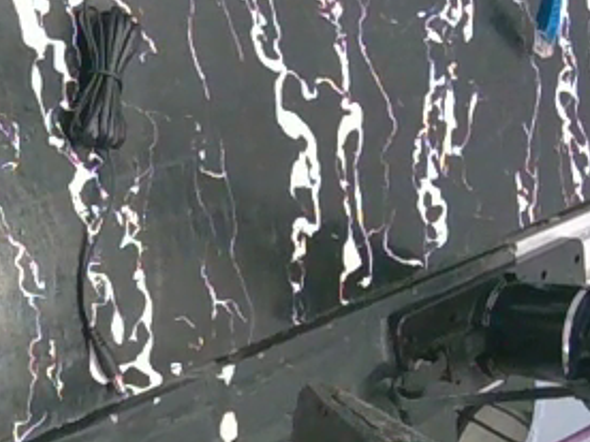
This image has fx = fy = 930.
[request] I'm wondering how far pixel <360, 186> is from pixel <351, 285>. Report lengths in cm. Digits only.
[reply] 5.6
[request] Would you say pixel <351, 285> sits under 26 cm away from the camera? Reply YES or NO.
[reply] NO
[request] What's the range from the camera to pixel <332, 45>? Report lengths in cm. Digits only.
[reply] 52.9
